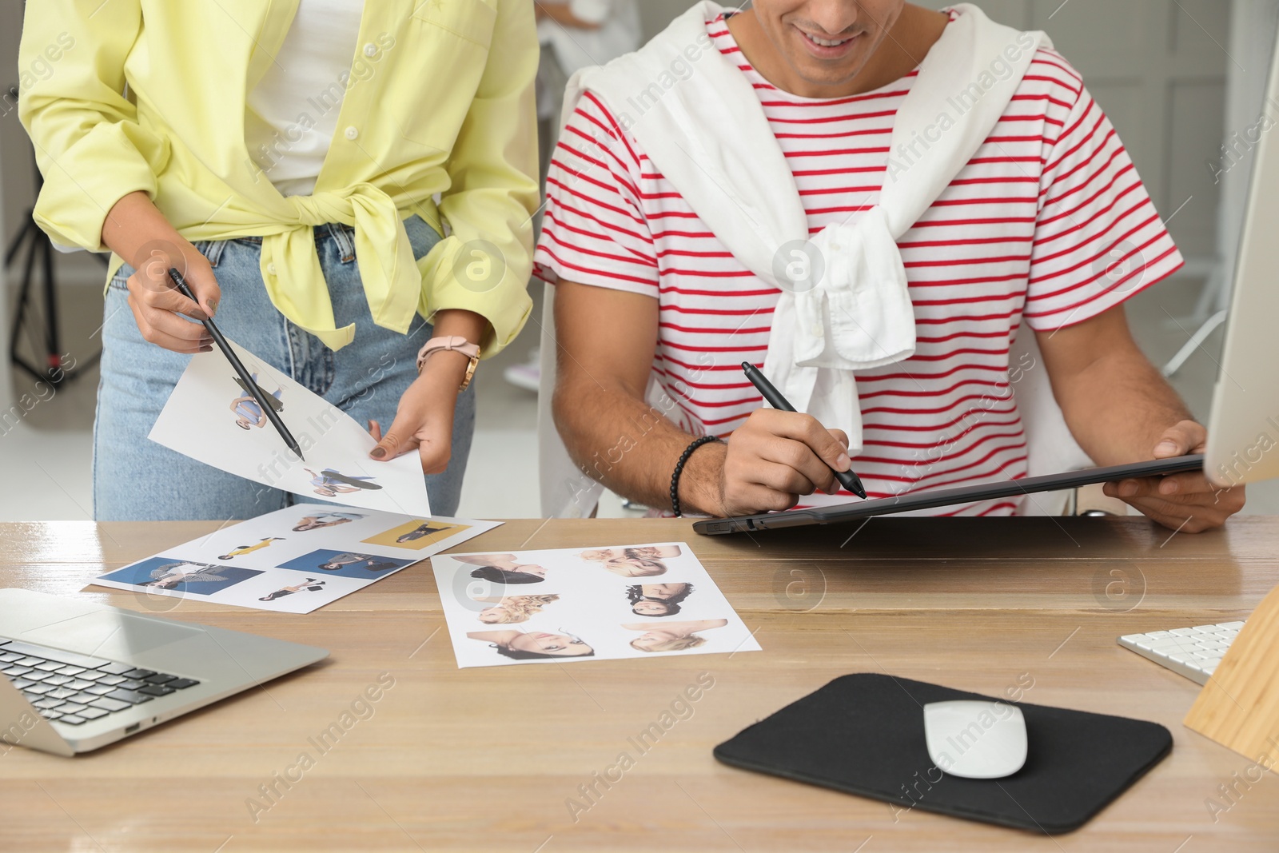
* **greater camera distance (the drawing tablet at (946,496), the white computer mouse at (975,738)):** the drawing tablet
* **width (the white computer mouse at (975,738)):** 0.2 feet
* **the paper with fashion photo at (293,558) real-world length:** 1.0 feet
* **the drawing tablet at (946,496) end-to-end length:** 1.2 feet
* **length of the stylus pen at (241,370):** 0.6 feet
